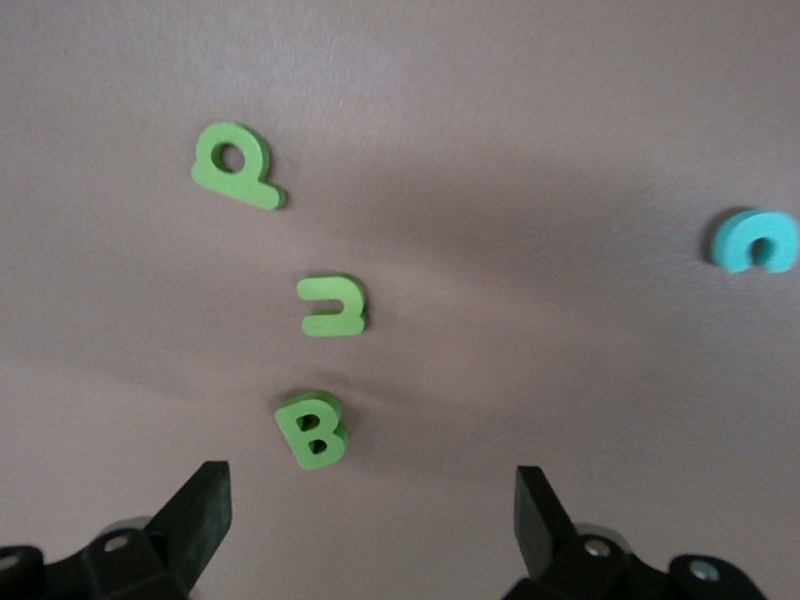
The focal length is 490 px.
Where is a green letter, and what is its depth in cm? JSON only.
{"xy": [309, 415], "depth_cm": 20.4}
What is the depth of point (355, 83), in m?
0.165
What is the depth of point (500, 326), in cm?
18.9
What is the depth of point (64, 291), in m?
0.191
